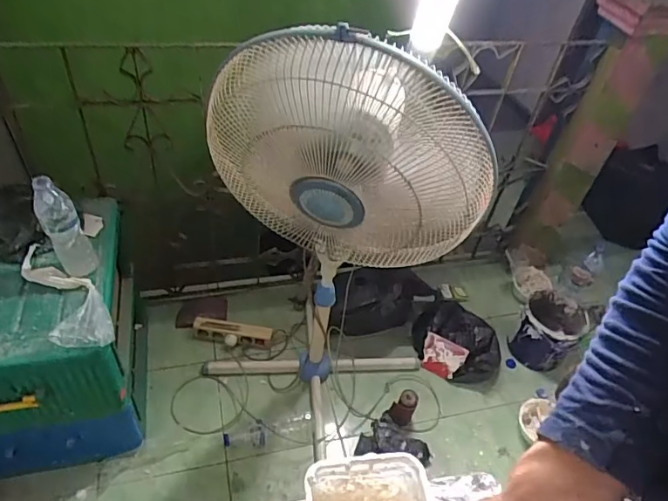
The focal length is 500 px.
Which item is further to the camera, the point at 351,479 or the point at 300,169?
the point at 300,169

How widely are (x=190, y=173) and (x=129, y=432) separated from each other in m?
0.636

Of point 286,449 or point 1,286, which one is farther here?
point 286,449

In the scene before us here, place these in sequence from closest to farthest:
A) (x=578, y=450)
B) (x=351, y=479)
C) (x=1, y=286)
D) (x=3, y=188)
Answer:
(x=578, y=450) → (x=351, y=479) → (x=1, y=286) → (x=3, y=188)

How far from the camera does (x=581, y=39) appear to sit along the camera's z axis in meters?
1.492

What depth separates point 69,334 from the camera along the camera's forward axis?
902mm

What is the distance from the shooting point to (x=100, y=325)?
0.920 metres

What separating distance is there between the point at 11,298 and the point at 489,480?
0.914 m

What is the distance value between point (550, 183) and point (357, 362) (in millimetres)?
1016

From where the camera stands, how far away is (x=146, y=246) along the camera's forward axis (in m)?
1.347

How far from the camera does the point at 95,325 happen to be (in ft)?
3.015

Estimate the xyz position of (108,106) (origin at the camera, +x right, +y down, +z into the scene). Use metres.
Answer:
(-0.470, -0.301, 1.049)

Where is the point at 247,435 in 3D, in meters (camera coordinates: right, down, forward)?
(-0.218, 0.463, 1.261)

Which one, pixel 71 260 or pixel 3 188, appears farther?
pixel 3 188

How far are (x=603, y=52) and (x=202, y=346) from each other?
5.176 feet

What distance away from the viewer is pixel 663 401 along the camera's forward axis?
1.099 ft

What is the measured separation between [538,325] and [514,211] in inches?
18.36

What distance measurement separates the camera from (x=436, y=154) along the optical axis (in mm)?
623

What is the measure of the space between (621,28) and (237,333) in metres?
1.563

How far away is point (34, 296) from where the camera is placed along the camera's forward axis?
3.222 ft

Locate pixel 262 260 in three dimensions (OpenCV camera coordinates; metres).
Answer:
(-0.211, 0.029, 1.477)

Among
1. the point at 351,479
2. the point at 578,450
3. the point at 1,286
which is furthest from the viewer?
the point at 1,286

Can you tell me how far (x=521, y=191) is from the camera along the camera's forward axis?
5.755ft
